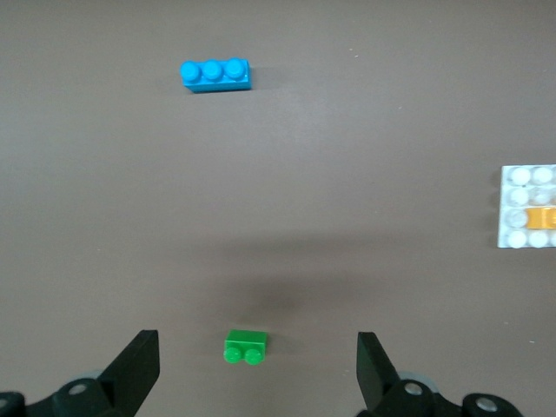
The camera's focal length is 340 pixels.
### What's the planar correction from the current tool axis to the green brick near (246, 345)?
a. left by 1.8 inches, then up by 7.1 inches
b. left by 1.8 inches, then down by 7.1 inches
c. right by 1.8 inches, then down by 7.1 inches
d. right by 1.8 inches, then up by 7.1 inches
b

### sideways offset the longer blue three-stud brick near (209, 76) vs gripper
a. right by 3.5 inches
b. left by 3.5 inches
b

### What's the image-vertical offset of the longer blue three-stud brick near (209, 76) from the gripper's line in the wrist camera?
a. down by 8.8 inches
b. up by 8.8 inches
b

